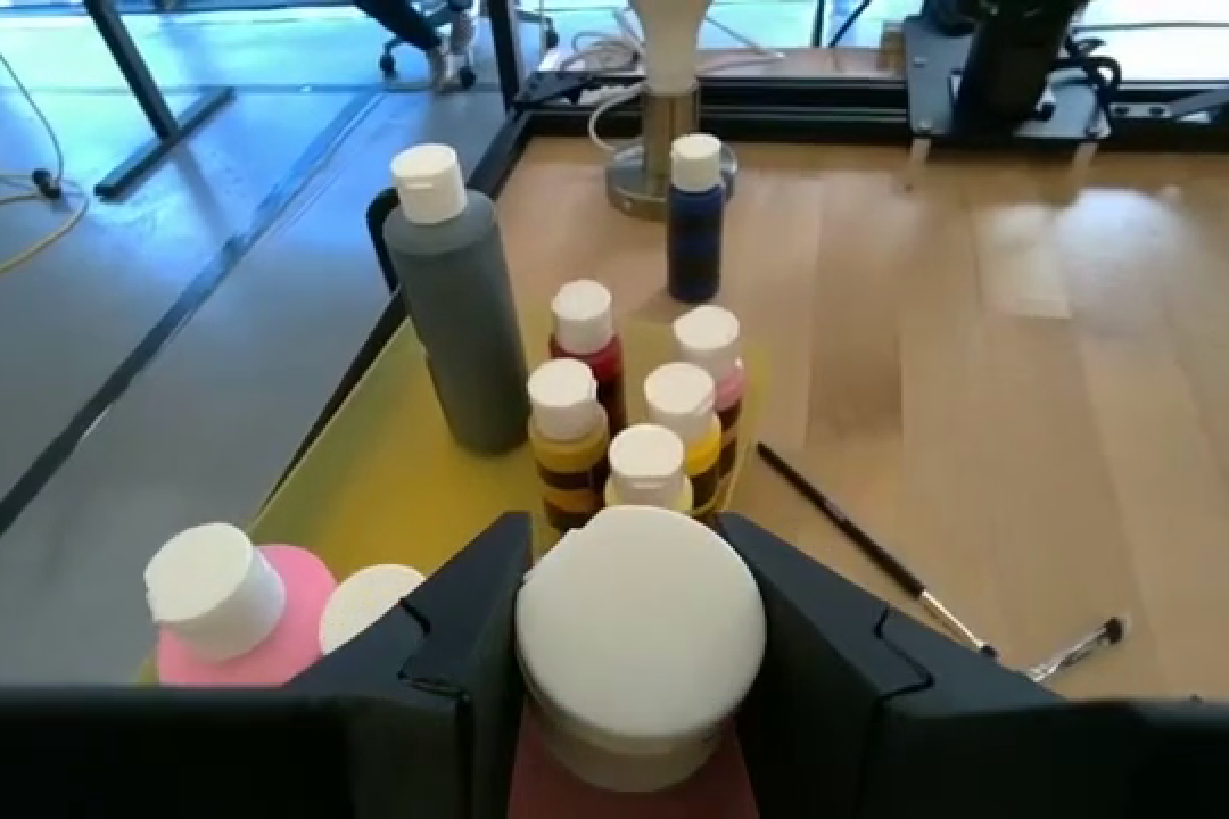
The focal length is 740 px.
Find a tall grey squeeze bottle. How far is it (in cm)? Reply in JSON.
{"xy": [458, 290], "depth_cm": 31.8}
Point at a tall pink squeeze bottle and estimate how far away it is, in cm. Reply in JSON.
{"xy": [228, 613], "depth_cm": 17.3}
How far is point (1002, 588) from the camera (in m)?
0.32
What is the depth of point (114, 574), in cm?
138.8
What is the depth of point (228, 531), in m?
0.18
